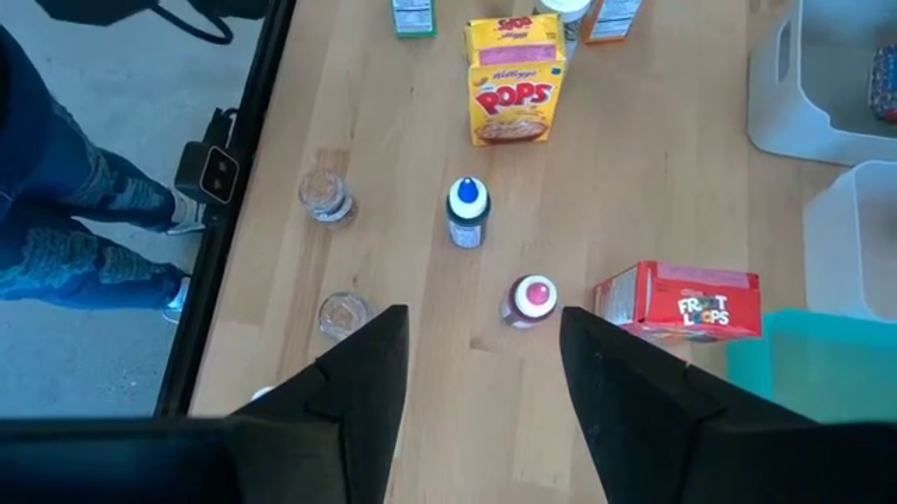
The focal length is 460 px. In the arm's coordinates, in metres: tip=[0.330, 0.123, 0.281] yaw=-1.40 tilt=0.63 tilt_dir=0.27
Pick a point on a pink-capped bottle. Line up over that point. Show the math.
Pink-capped bottle: pixel (533, 297)
Spot straight below the gripper: (483, 360)
Offset right in the picture ≈ 0.034 m
Offset up in the picture ≈ 0.038 m
Picture right, in the arm's axes = (cos(yaw), sin(yaw)) = (cos(-1.40), sin(-1.40)) = (0.170, -0.985)
Picture up, in the arm's axes = (-sin(yaw), cos(yaw)) = (0.985, 0.170)
Move = offset right * picture right + offset up * picture up = 0.034 * (0.170, -0.985) + 0.038 * (0.985, 0.170) = (0.043, -0.027) m
New position = tip + move = (0.330, 0.123) + (0.043, -0.027) = (0.373, 0.096) m
Length of the move = sqrt(0.043^2 + (-0.027)^2) = 0.051 m
Lined up before the move (within 0.02 m)? 0.051 >= 0.02, so no
